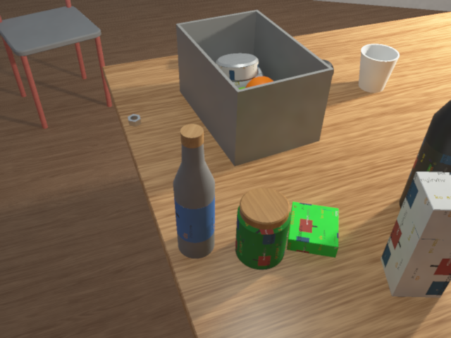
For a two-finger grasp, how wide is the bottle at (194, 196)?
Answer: 5.8cm
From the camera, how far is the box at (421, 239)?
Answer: 57.5cm
